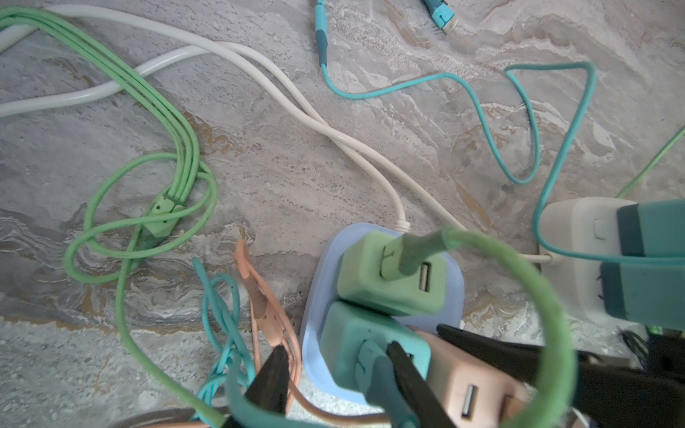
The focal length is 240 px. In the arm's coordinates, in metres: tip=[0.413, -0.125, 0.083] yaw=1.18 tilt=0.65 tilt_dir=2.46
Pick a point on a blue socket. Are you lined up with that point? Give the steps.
Blue socket: pixel (314, 297)
Where the gripper would land if it went straight down: (323, 339)
Gap right in the image ≈ -0.002 m
Gap up in the image ≈ 0.015 m
Image right, in the arm's axes = (cos(yaw), sin(yaw)) = (cos(1.18), sin(1.18)) = (0.381, 0.925)
Image up, in the arm's axes = (-sin(yaw), cos(yaw)) = (-0.925, 0.381)
Move = gap right × image right + gap up × image up = -0.002 × (0.381, 0.925) + 0.015 × (-0.925, 0.381) = (-0.015, 0.004) m
Goal = tip + move = (0.413, -0.125) + (-0.015, 0.004) = (0.398, -0.121) m
Length of the move = √((-0.015)² + 0.004²) = 0.016 m
Lined up (within 0.02 m)? 0.016 < 0.02, so yes
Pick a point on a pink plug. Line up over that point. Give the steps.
Pink plug: pixel (475, 392)
Where the gripper would land if it went straight down: (323, 339)
Gap right in the image ≈ 0.056 m
Gap up in the image ≈ -0.014 m
Image right, in the arm's axes = (cos(yaw), sin(yaw)) = (cos(1.18), sin(1.18)) = (0.381, 0.925)
Image up, in the arm's axes = (-sin(yaw), cos(yaw)) = (-0.925, 0.381)
Move = gap right × image right + gap up × image up = 0.056 × (0.381, 0.925) + (-0.014) × (-0.925, 0.381) = (0.034, 0.046) m
Goal = tip + move = (0.413, -0.125) + (0.034, 0.046) = (0.447, -0.079) m
Length of the move = √(0.034² + 0.046²) = 0.057 m
Lined up already (within 0.02 m)? 0.057 ≥ 0.02, so no
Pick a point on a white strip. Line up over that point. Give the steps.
White strip: pixel (579, 231)
Where the gripper would land if it went straight down: (323, 339)
Gap right in the image ≈ 0.212 m
Gap up in the image ≈ 0.055 m
Image right, in the arm's axes = (cos(yaw), sin(yaw)) = (cos(1.18), sin(1.18)) = (0.381, 0.925)
Image up, in the arm's axes = (-sin(yaw), cos(yaw)) = (-0.925, 0.381)
Move = gap right × image right + gap up × image up = 0.212 × (0.381, 0.925) + 0.055 × (-0.925, 0.381) = (0.030, 0.217) m
Goal = tip + move = (0.413, -0.125) + (0.030, 0.217) = (0.443, 0.092) m
Length of the move = √(0.030² + 0.217²) = 0.219 m
Lined up already (within 0.02 m)? 0.219 ≥ 0.02, so no
